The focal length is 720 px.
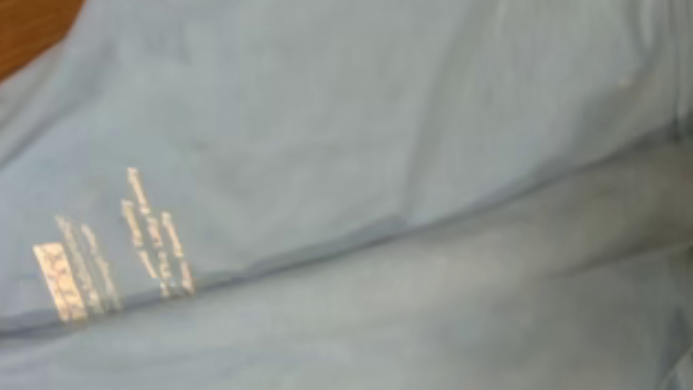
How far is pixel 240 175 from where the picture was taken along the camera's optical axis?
326 mm

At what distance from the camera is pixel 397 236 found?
0.30 metres

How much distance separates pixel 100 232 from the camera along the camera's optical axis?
360 millimetres

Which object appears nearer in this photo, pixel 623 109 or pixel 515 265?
pixel 623 109

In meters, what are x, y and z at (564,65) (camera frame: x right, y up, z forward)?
(0.082, 0.049, 0.263)

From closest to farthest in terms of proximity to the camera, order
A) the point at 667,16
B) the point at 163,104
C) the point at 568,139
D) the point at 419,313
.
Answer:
1. the point at 667,16
2. the point at 568,139
3. the point at 419,313
4. the point at 163,104

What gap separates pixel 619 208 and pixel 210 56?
0.18 meters

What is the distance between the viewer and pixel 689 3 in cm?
24.2

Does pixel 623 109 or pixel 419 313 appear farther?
pixel 419 313

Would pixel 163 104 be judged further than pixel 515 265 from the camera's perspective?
Yes

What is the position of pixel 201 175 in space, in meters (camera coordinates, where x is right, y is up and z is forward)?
(-0.062, 0.008, 0.333)

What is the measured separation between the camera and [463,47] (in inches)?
10.93

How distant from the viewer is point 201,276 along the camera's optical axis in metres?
0.34

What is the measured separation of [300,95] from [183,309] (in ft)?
0.39

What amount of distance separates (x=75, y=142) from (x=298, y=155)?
11.1cm

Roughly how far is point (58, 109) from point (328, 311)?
0.509ft

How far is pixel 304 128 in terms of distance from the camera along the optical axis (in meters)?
0.31

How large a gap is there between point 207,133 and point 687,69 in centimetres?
20.0

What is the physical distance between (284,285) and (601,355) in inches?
5.59

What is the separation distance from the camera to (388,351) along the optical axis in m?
0.31

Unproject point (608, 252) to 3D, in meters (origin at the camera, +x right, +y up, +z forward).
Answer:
(0.103, -0.022, 0.268)

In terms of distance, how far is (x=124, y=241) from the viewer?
1.168 ft

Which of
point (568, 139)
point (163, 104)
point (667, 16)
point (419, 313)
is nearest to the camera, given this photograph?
point (667, 16)
